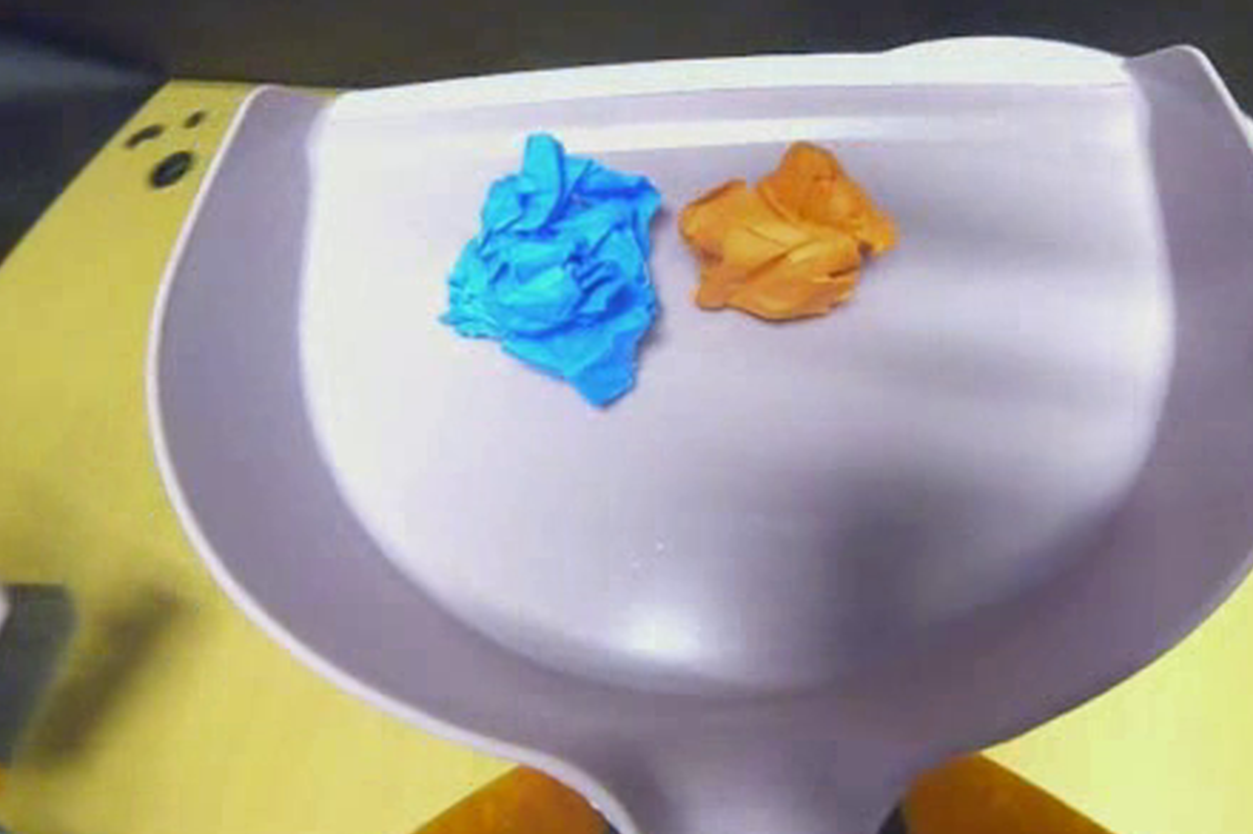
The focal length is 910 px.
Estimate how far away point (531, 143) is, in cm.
18.7
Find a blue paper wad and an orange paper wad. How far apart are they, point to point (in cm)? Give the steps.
Blue paper wad: at (559, 268), depth ≈ 17.5 cm
Orange paper wad: at (787, 231), depth ≈ 17.8 cm
Difference in the image plane ≈ 4.5 cm
Depth difference = 17.8 − 17.5 = 0.3 cm
Total distance = √(difference in the image plane² + depth difference²) = √(4.5² + 0.3²) = 4.5 cm
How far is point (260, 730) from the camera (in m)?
0.336
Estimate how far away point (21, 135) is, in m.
0.687
